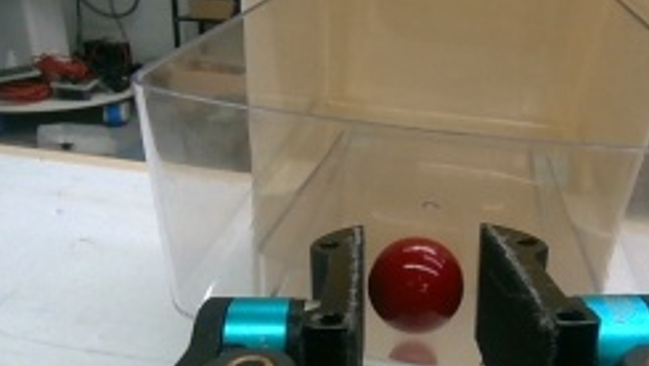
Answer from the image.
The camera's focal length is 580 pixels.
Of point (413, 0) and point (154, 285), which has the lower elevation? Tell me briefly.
Point (154, 285) is lower.
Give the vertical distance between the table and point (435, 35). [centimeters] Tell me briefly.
Its height is 14.4 cm.
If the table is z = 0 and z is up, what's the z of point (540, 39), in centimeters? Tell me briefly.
It's 14.6 cm up.
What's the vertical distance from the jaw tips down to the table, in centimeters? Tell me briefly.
The tips are 12.1 cm up.
